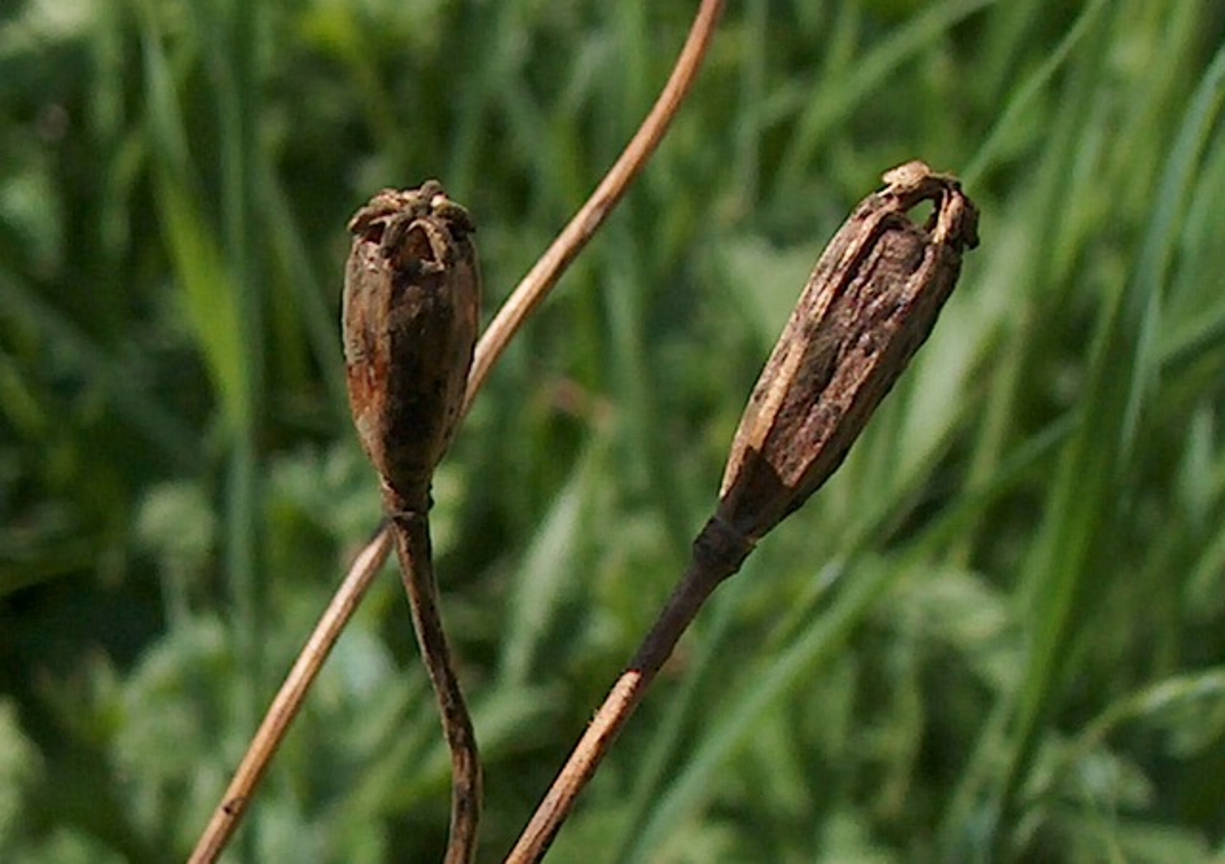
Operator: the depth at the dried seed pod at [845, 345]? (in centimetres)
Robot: Around 13 centimetres.
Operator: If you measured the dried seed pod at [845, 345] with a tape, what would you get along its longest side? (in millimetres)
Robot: Looks like 19 millimetres.
